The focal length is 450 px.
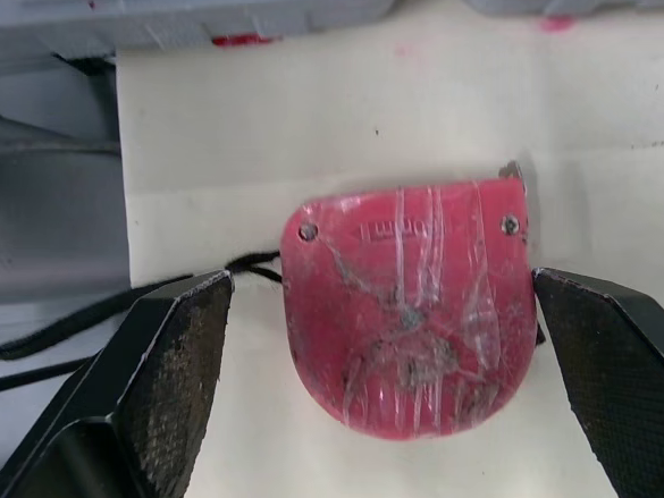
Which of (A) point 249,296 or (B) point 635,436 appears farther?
(A) point 249,296

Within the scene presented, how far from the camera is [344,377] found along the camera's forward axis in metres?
0.093

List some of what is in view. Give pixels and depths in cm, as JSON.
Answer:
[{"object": "tape measure", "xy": [408, 309], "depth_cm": 9.0}]

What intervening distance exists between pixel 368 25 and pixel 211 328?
88 millimetres

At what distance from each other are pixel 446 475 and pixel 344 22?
0.384ft

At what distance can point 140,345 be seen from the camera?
0.064 m

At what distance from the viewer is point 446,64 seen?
0.119 metres

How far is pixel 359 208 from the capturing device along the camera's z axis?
0.094 m

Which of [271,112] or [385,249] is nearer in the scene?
[385,249]

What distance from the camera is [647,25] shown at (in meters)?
0.118

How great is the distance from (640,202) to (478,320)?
6.1 centimetres

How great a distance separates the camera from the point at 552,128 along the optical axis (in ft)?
0.376

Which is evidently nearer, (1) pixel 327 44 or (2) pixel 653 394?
(2) pixel 653 394

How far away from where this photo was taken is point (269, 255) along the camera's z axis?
0.113 m

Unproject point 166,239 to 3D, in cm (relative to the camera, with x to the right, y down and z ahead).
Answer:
(-4.2, -0.2, 11.5)

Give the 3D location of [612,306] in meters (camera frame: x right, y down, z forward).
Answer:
(0.047, 0.010, 0.072)

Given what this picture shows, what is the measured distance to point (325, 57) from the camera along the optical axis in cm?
11.9
